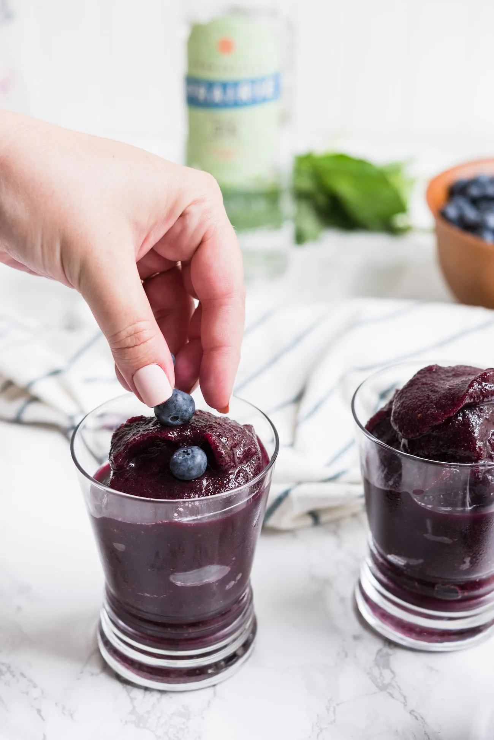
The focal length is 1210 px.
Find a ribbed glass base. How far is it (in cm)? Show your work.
Position in the image: (179, 653)
Edges: (102, 655), (252, 648)
Span in the image = sqrt((252 - 102)^2 + (655 - 648)^2) = 150 px
Physical span: about 6.3 cm
Distance = focal length * physical span / span in the image = 1210 * 6.3 / 150 = 50.8 cm
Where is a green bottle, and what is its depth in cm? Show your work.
Position in the image: (242, 128)
Edges: (227, 10), (264, 274)
Span in the image = sqrt((264 - 227)^2 + (274 - 10)^2) = 267 px
Physical span: about 18.2 cm
Distance = focal length * physical span / span in the image = 1210 * 18.2 / 267 = 82.5 cm
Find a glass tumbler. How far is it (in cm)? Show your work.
Position in the image: (172, 562)
Edges: (130, 394), (192, 687)
Span in the image = sqrt((192 - 130)^2 + (687 - 394)^2) = 299 px
Physical span: about 12.4 cm
Distance = focal length * physical span / span in the image = 1210 * 12.4 / 299 = 50.2 cm
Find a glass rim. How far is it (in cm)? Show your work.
Position in the image: (173, 501)
Edges: (72, 458), (273, 464)
Span in the image = sqrt((273 - 72)^2 + (464 - 458)^2) = 201 px
Physical span: about 8.0 cm
Distance = focal length * physical span / span in the image = 1210 * 8.0 / 201 = 48.2 cm
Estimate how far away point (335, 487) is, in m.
0.58
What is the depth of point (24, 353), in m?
0.67
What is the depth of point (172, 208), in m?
0.52
